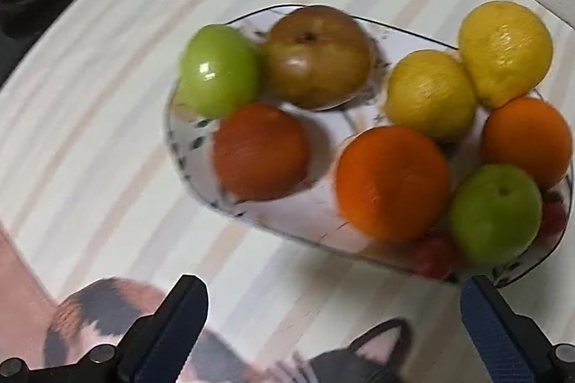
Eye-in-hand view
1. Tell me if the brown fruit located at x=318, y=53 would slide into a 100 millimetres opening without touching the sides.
yep
